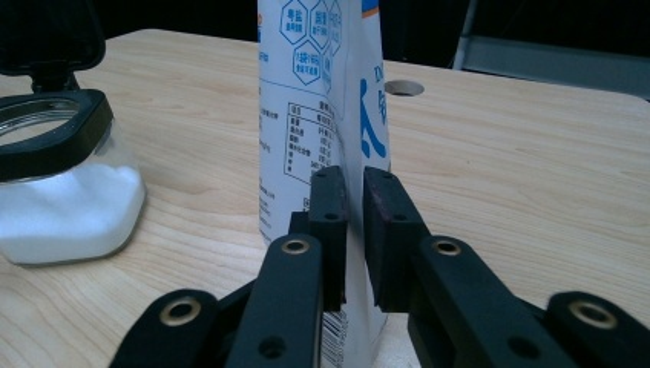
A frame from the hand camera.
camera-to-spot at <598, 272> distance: 19 cm
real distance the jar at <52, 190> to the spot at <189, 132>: 14 cm
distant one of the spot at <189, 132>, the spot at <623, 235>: The spot at <189, 132>
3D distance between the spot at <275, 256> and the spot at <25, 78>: 57 cm
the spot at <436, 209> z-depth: 23 cm
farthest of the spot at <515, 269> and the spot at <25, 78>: The spot at <25, 78>
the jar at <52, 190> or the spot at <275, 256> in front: The spot at <275, 256>
